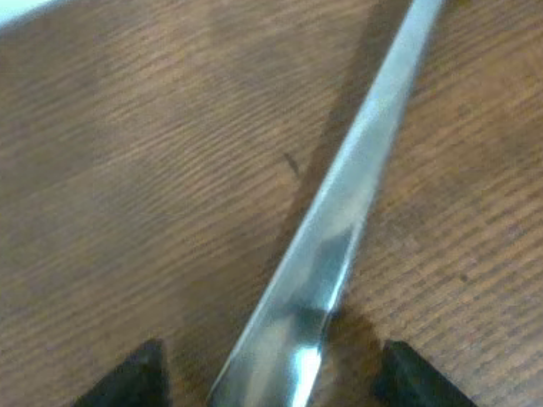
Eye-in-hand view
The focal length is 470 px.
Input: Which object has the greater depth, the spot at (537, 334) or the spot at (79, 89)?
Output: Comparing the spot at (537, 334) with the spot at (79, 89), the object at greater depth is the spot at (79, 89).
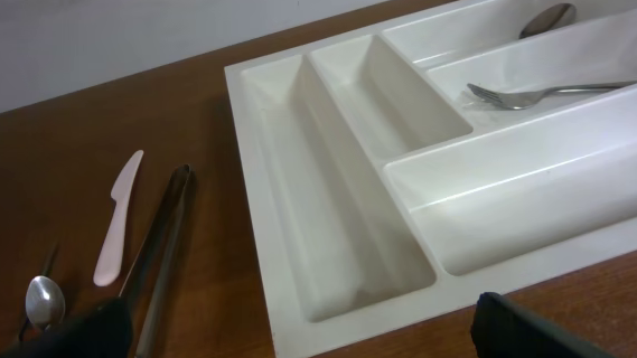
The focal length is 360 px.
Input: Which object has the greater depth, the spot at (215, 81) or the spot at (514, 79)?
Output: Comparing the spot at (215, 81) with the spot at (514, 79), the object at greater depth is the spot at (215, 81).
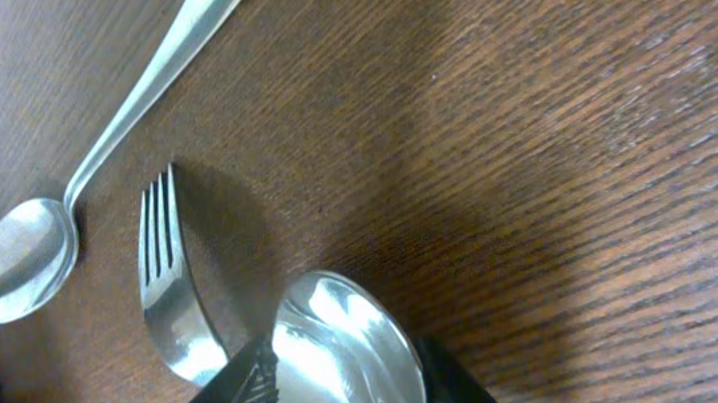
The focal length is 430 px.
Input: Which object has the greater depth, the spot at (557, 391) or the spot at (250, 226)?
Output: Comparing the spot at (557, 391) with the spot at (250, 226), the object at greater depth is the spot at (250, 226).
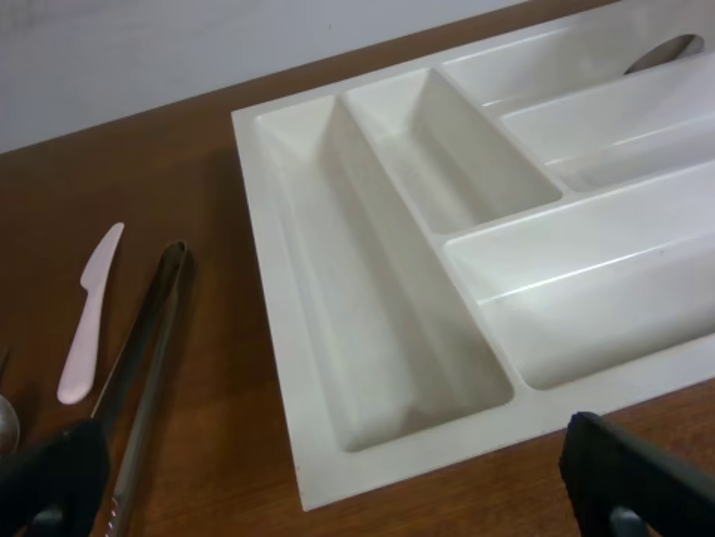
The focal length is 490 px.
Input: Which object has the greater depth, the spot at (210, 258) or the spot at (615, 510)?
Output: Comparing the spot at (210, 258) with the spot at (615, 510), the object at greater depth is the spot at (210, 258).
